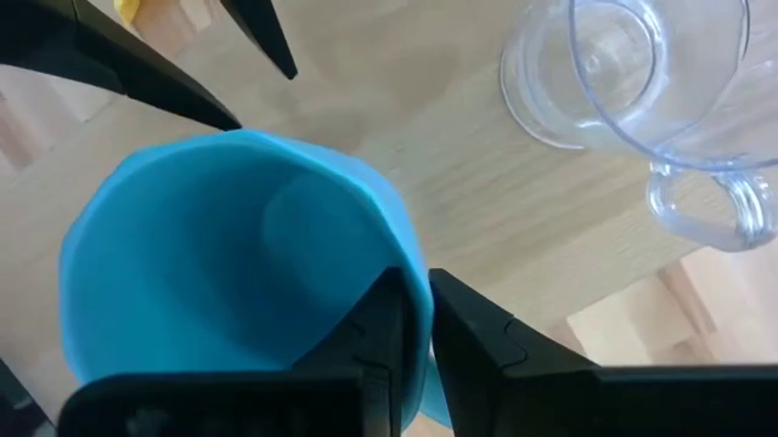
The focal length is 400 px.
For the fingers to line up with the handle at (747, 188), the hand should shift 7.7 centimetres to the right.
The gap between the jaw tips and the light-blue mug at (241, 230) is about 7.9 centimetres.
